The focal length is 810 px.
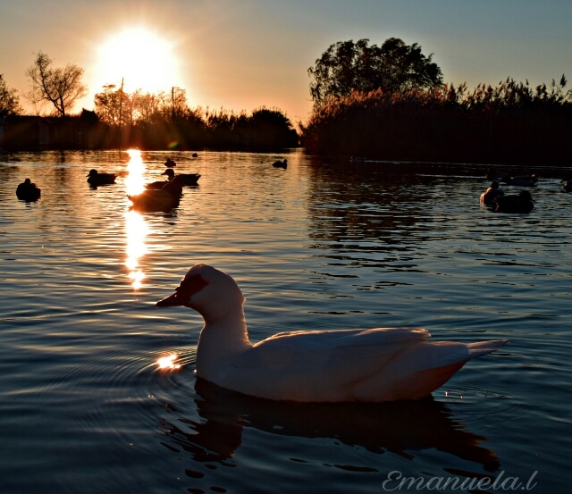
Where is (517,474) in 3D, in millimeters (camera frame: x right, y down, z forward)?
(1332, 1314, 4668)

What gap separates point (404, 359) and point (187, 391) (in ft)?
5.62

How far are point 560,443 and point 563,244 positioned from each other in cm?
1019

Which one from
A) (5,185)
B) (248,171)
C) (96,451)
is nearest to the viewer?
(96,451)

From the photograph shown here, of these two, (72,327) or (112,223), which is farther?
(112,223)

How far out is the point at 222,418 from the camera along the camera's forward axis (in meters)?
5.57

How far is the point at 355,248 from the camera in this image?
1369 cm

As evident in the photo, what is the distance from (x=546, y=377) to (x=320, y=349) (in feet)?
6.65

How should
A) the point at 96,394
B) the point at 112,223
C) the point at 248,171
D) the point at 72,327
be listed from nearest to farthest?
the point at 96,394
the point at 72,327
the point at 112,223
the point at 248,171

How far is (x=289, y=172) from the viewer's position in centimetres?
3862

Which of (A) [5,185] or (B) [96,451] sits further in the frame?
(A) [5,185]

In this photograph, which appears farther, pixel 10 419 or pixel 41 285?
pixel 41 285

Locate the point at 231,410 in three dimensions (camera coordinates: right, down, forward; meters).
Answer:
(-0.39, 1.15, 5.71)

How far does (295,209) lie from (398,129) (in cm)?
3207

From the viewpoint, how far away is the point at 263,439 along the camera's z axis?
5.18 metres

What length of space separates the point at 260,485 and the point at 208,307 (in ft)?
6.54

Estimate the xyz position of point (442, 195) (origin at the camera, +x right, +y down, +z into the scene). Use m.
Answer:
(5.00, -1.65, 25.83)

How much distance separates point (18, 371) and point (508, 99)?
4527cm

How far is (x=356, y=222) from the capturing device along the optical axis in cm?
1781

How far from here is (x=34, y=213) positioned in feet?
60.4

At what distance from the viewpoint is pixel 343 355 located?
5438 millimetres

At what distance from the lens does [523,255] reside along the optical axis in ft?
43.2

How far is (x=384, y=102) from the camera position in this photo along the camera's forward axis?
179ft
